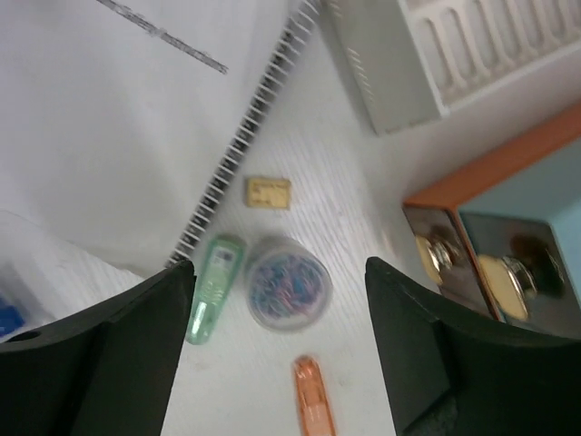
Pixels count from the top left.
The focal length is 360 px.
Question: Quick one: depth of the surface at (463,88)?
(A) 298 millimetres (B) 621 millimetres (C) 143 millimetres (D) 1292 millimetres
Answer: A

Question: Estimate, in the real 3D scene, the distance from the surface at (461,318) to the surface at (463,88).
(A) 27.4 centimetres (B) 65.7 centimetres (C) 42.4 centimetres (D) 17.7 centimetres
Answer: A

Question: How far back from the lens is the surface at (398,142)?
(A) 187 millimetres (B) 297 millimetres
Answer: B

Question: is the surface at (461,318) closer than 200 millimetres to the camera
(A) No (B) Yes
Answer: B

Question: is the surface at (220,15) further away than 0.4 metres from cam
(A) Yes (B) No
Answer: B

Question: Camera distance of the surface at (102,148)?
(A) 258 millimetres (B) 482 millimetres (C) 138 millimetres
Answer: A

